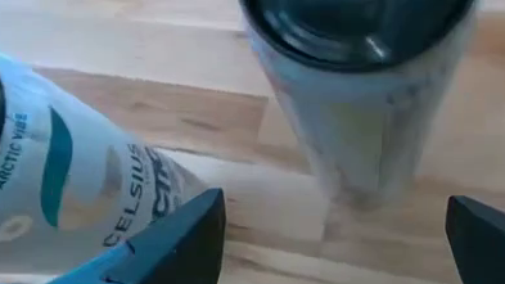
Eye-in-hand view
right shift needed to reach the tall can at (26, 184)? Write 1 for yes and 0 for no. 0
